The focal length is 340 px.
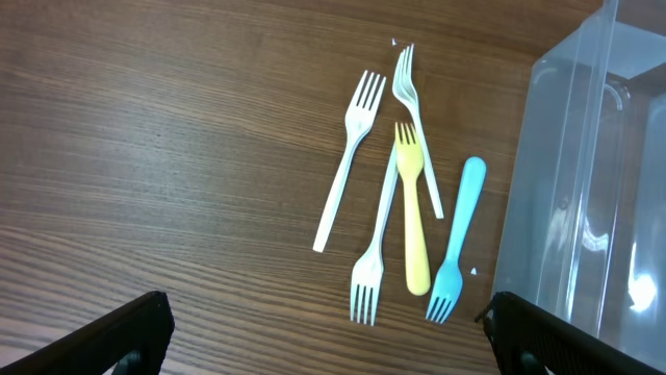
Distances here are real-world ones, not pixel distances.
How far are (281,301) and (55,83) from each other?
11.10 inches

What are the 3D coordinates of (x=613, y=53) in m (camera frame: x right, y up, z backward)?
(0.268, 0.128, -0.319)

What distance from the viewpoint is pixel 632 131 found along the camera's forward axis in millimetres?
338

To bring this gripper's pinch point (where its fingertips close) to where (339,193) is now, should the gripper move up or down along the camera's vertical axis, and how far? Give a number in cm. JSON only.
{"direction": "up", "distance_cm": 2.9}

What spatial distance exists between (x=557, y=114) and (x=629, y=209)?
13.1 centimetres

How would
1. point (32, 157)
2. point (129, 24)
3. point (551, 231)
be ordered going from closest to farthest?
point (551, 231) → point (32, 157) → point (129, 24)

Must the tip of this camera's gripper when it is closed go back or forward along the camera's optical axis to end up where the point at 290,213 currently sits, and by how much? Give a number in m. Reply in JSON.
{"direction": "forward", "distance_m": 0.207}

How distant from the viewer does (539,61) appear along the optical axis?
338 mm

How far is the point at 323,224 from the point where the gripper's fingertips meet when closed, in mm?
208

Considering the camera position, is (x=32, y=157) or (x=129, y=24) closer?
(x=32, y=157)

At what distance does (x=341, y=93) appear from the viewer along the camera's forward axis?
32.1 centimetres

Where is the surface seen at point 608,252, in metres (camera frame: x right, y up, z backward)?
(0.264, -0.062, -0.320)

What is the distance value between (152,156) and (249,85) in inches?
4.24

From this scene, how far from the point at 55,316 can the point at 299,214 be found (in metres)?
0.218

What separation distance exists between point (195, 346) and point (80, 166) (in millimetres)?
186

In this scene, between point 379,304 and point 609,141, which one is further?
point 609,141

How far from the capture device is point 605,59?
0.246 meters

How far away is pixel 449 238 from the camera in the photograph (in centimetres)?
31.1

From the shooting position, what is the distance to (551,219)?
0.273m

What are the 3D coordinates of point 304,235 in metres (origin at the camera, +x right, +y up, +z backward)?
(-0.026, -0.043, -0.301)

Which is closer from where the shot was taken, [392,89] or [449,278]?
[449,278]

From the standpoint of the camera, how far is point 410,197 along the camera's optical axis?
31.1 cm

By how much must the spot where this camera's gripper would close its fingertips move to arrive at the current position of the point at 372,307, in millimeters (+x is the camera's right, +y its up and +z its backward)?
(35, -71, -201)

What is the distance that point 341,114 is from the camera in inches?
12.53

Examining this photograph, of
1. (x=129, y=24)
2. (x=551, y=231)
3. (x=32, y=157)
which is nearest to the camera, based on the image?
(x=551, y=231)

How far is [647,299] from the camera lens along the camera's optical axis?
31.7 centimetres

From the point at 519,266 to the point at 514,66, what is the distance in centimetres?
19.8
